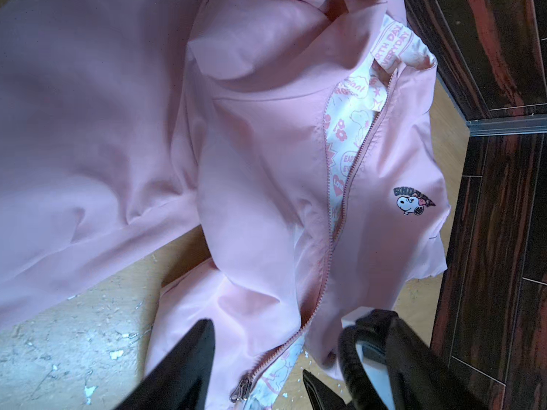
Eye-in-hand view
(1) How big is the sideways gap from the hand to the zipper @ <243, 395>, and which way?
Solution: 0.051 m left
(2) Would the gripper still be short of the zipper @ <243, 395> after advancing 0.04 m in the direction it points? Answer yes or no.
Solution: yes
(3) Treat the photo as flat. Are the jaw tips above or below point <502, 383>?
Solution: above
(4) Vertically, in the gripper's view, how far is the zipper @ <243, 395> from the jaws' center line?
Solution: 0.185 m down
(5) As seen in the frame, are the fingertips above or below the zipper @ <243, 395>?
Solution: above
